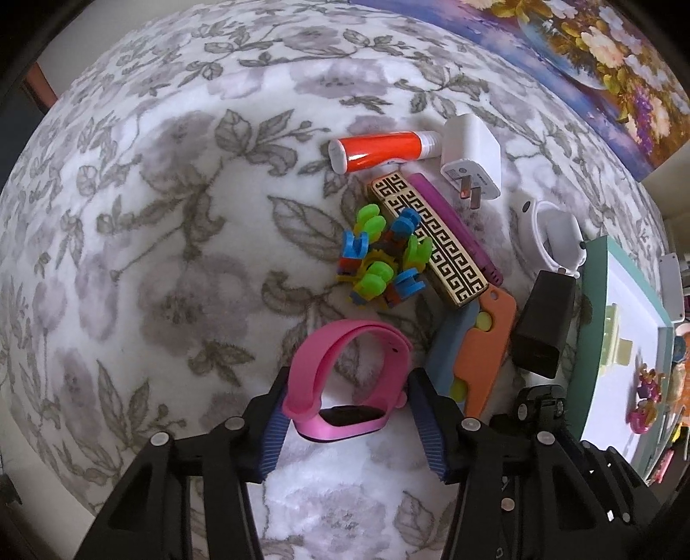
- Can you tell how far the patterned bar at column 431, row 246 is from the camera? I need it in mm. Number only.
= 100
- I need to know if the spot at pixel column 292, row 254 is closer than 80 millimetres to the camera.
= no
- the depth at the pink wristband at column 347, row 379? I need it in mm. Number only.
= 127
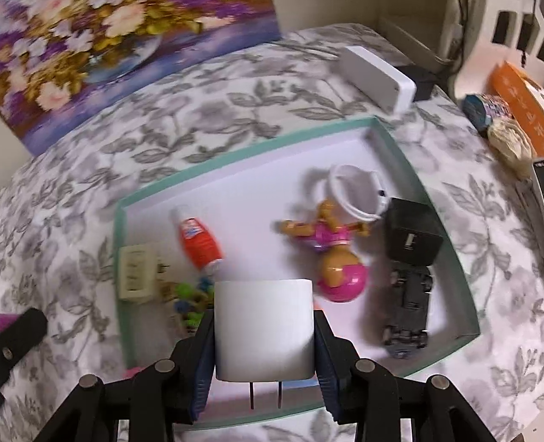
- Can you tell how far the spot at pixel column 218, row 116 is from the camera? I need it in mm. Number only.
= 313
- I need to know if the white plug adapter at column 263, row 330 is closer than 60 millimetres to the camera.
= no
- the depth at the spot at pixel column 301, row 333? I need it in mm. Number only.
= 93
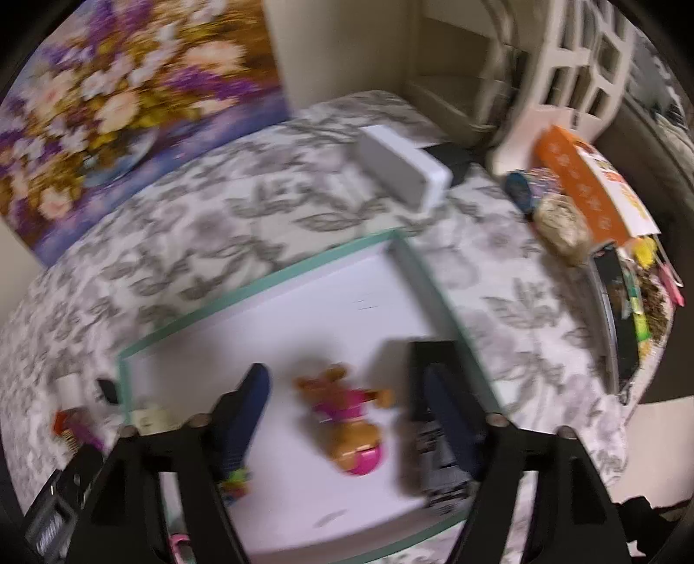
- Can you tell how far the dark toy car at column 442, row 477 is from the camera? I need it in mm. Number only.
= 141
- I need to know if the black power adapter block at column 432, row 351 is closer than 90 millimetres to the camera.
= no
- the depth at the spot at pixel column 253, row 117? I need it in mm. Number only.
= 308
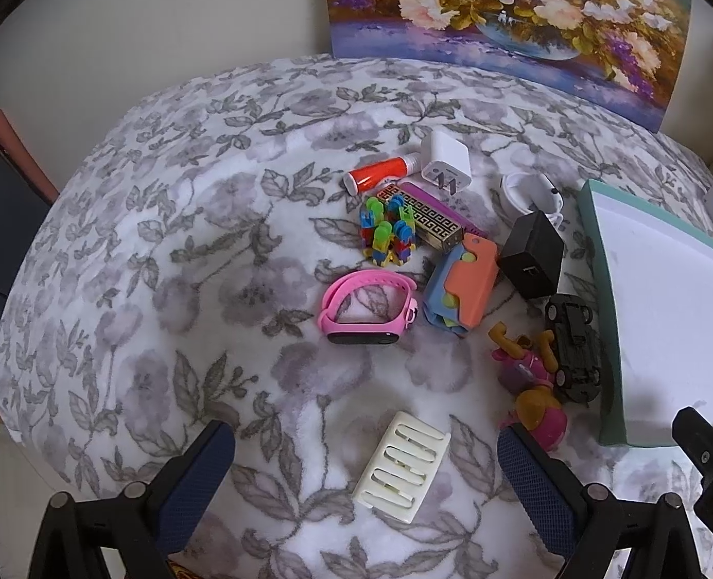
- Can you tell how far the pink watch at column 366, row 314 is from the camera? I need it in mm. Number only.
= 213
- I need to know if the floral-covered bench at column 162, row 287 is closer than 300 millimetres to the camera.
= yes
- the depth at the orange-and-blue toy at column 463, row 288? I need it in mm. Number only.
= 194
